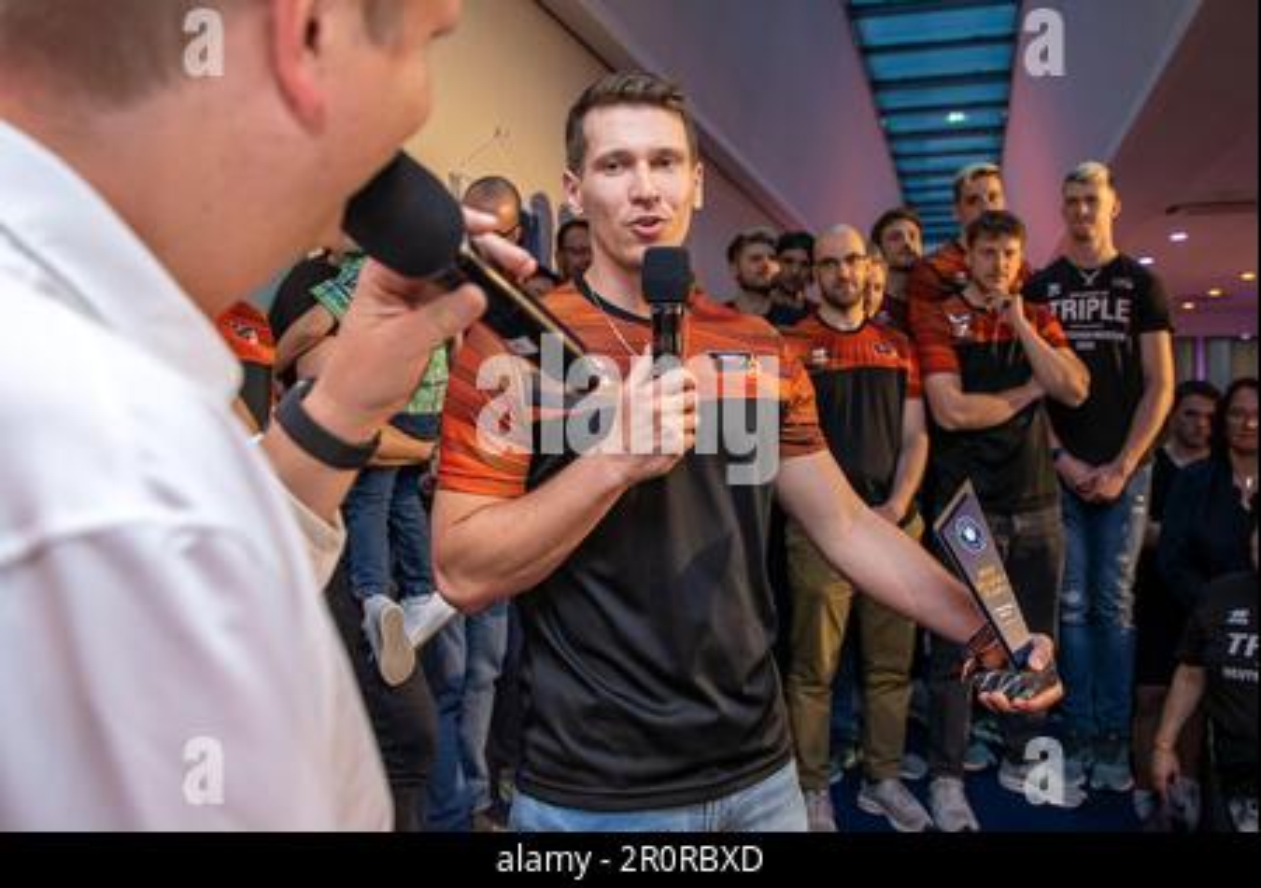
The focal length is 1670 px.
1. I'd like the distance from the camera to the microphone located at <446, 256>. I need it in feet.
4.7 feet
2. Estimate the distance between the camera and the blue jeans located at <682, 819>. I need it in feet.
5.9 feet
3. Does the width of the microphone located at <446, 256> exceed 0.23 feet?
no
